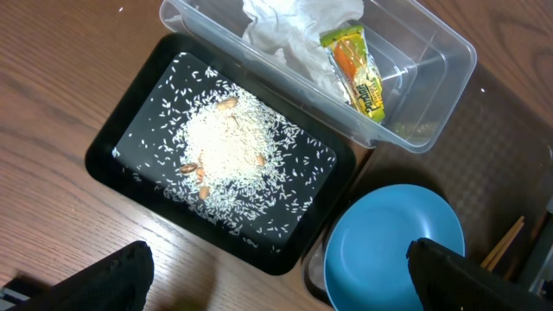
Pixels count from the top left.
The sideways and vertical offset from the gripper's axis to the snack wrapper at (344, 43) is 0.08m right and 0.05m up.
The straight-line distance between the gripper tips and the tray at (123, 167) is 0.31m.
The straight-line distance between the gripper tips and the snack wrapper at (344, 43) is 0.30m.
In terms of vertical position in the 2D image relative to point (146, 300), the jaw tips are further up.
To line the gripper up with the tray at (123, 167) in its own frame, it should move 0.19m left and 0.09m down.
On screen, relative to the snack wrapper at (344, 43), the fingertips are lower.
